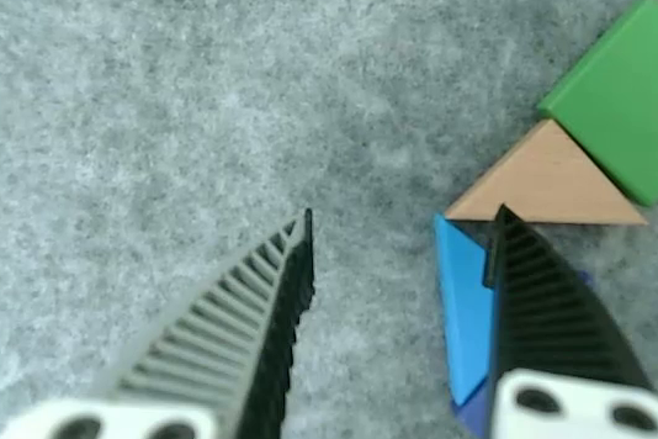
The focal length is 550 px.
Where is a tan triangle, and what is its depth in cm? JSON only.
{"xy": [546, 179], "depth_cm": 13.0}
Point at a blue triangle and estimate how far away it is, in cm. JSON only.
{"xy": [467, 300], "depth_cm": 13.5}
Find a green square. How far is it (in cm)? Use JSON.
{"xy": [648, 99], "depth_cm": 12.8}
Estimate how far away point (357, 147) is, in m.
0.14
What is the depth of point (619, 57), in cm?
12.7
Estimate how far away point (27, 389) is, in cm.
14.3
